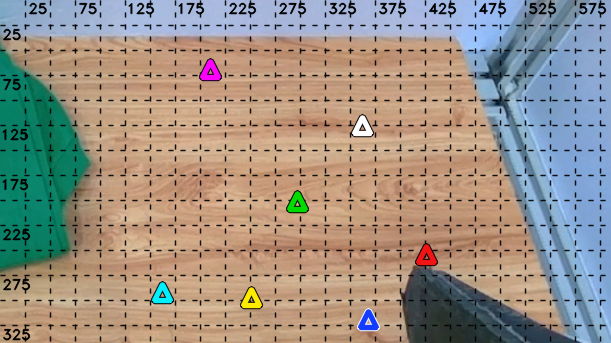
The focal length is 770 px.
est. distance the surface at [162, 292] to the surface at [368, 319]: 6 inches
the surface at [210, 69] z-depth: 24 inches
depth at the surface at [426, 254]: 22 inches
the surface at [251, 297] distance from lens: 20 inches
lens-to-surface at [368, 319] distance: 21 inches
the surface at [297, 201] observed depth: 22 inches
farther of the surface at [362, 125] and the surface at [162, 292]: the surface at [362, 125]
